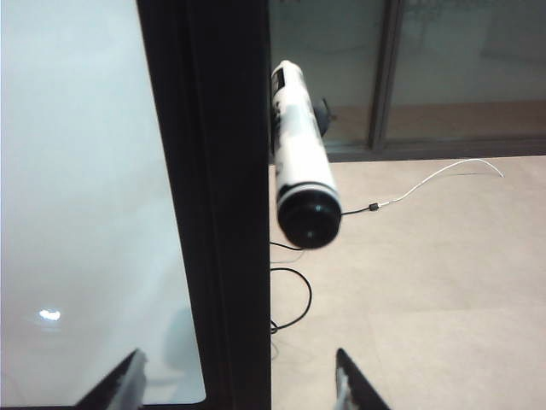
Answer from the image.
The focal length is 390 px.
I want to know how far the white black-capped marker pen near column 301, row 163 is from the camera. Report lengths in mm. Reply in plain English.
It's 96 mm away.
Where along the depth axis is the spot at pixel column 502, row 108, counting from the camera, in mm? Reply in plain English.
Roughly 1782 mm.
What's the distance to the spot at pixel column 532, row 238 from the camera position, in mm? Reply in plain English.
Its depth is about 1398 mm.
The spot at pixel column 130, row 41 and the spot at pixel column 64, row 354: which is further from the camera? Reply in plain English.
That would be the spot at pixel column 64, row 354.
Distance of the spot at pixel column 26, row 248 from camera < 300 mm? (yes/no)
Yes.
